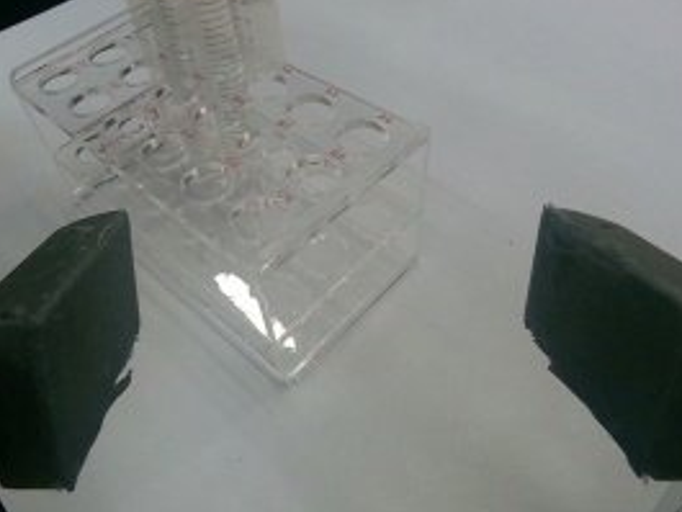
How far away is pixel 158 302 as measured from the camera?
23.2 cm

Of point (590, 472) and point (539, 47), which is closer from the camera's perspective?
point (590, 472)

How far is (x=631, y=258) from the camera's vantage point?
0.280ft

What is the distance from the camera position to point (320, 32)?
1.160 feet

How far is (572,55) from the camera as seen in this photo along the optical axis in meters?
0.33

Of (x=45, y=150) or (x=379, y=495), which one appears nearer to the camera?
(x=379, y=495)

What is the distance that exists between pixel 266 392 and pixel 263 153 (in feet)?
0.29

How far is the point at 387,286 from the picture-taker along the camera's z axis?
0.23 metres

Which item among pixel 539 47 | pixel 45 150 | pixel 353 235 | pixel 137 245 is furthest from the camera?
pixel 539 47

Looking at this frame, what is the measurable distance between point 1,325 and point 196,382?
15.0 cm

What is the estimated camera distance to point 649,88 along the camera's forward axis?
0.31m

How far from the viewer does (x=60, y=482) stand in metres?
0.07

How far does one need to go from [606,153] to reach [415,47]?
0.419 ft

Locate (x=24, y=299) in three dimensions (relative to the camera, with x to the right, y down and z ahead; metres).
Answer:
(-0.042, 0.006, 0.070)

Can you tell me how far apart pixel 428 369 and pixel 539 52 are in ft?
0.70

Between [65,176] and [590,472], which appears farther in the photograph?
[65,176]

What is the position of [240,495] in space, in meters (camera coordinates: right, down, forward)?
(-0.034, 0.079, 0.183)

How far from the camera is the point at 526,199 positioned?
0.854ft

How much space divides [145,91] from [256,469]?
0.15 meters

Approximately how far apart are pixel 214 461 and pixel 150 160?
0.11 metres

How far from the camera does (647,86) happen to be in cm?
30.7

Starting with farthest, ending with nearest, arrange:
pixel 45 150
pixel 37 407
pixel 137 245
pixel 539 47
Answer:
1. pixel 539 47
2. pixel 45 150
3. pixel 137 245
4. pixel 37 407

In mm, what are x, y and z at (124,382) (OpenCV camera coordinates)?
(-82, 48, 206)
